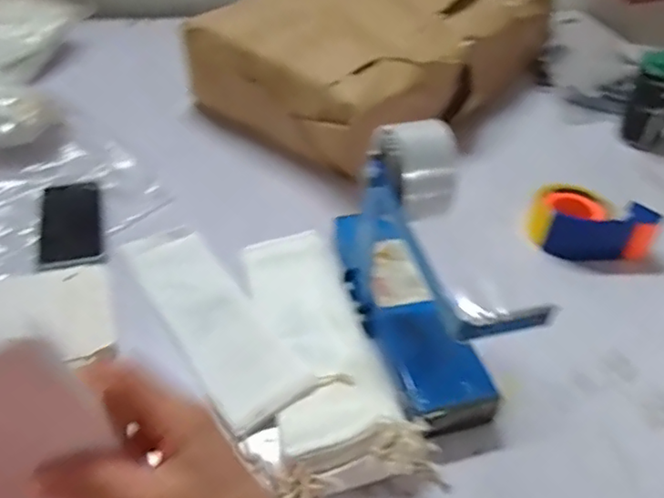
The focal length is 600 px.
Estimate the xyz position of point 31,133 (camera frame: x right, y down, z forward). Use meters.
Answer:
(-0.412, -0.158, 0.837)

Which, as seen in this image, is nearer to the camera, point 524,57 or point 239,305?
point 239,305

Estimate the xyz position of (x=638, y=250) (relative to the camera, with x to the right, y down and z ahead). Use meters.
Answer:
(0.381, 0.002, 0.743)

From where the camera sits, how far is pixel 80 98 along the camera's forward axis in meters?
0.95

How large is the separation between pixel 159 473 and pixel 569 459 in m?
0.41

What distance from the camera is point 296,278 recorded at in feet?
2.19

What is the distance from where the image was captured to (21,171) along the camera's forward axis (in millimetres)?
815

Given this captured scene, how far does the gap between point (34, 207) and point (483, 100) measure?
2.376ft

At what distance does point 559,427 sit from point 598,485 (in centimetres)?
6.0

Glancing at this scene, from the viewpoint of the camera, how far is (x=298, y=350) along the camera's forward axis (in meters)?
0.60

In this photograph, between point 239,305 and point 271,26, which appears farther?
point 271,26

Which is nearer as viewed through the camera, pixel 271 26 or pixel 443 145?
pixel 443 145

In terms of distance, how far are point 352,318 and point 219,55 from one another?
1.546ft

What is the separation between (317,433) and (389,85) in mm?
470

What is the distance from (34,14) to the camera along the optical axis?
1.04m

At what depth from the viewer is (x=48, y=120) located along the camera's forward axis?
0.84m

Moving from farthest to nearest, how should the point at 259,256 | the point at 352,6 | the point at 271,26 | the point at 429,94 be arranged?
the point at 352,6 → the point at 271,26 → the point at 429,94 → the point at 259,256

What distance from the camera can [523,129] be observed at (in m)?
1.00

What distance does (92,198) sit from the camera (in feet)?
2.61

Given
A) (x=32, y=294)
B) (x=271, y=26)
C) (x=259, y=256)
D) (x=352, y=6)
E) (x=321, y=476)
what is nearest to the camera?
(x=321, y=476)

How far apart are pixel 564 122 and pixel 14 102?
0.85 meters

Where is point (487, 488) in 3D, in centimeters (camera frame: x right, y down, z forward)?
(13.8, 21.2, 52.5)

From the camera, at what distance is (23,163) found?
829mm
